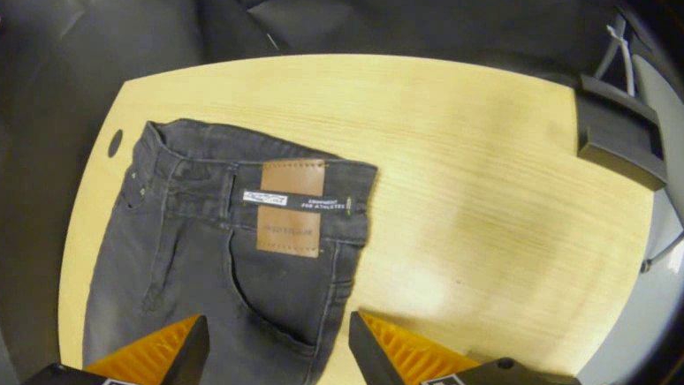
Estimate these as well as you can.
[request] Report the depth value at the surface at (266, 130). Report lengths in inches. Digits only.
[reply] 8.1
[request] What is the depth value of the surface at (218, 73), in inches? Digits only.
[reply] 10.1
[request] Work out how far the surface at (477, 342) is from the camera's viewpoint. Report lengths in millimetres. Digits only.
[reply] 116
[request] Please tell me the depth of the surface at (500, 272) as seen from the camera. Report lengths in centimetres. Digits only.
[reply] 12.2
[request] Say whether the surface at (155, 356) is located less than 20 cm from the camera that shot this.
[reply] yes
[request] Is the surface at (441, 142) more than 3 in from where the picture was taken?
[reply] yes
